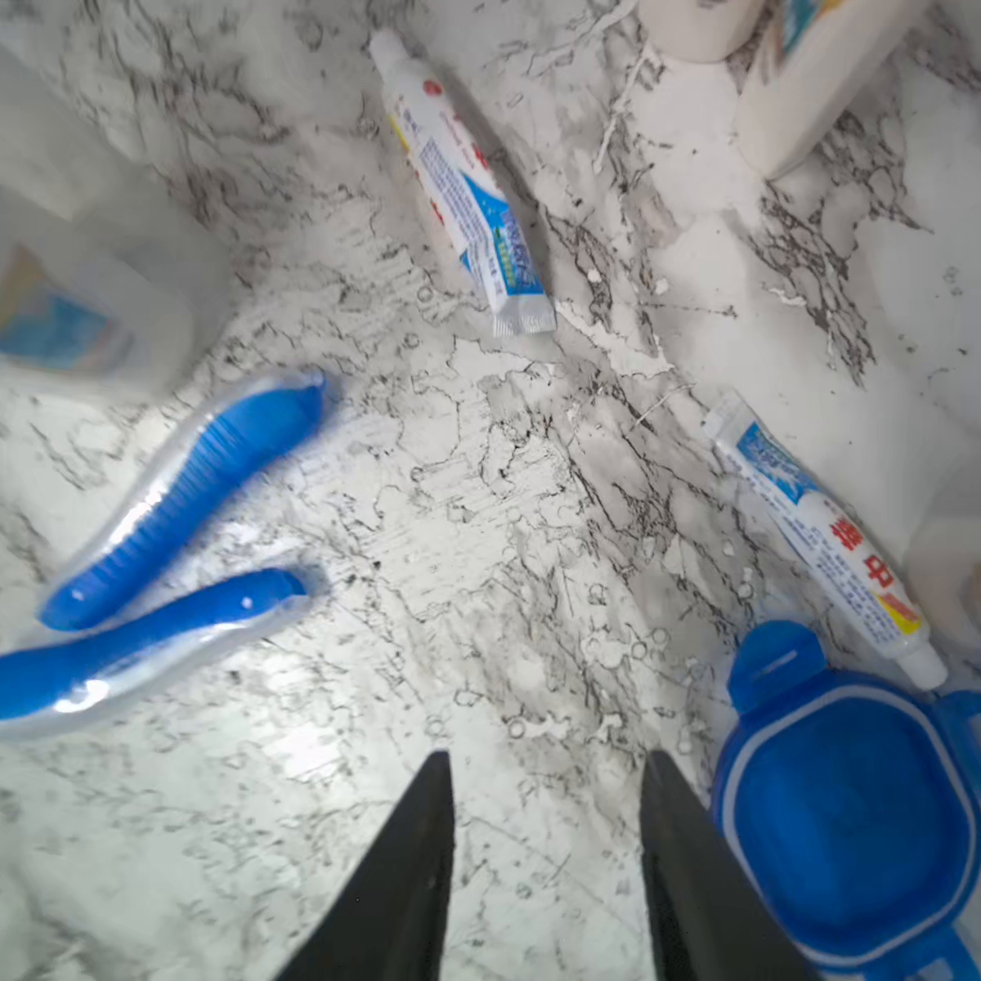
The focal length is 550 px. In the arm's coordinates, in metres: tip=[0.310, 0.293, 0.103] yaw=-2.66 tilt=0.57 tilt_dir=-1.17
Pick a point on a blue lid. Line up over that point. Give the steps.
Blue lid: pixel (845, 816)
Where the gripper would land: (539, 666)
Error right in the picture ≈ 0.103 m
Error up in the picture ≈ -0.045 m
Picture right, in the arm's axes = (cos(yaw), sin(yaw)) = (cos(-2.66), sin(-2.66)) = (-0.886, -0.463)
Picture up, in the arm's axes = (-sin(yaw), cos(yaw)) = (0.463, -0.886)
Move = error right · picture right + error up · picture up = 0.103 · (-0.886, -0.463) + (-0.045) · (0.463, -0.886) = (-0.112, -0.008) m
Target = tip + move = (0.310, 0.293) + (-0.112, -0.008) = (0.198, 0.285) m
Distance to move = √((-0.112)² + (-0.008)²) = 0.112 m
Lined up before moving (within 0.02 m)? 0.112 ≥ 0.02, so no
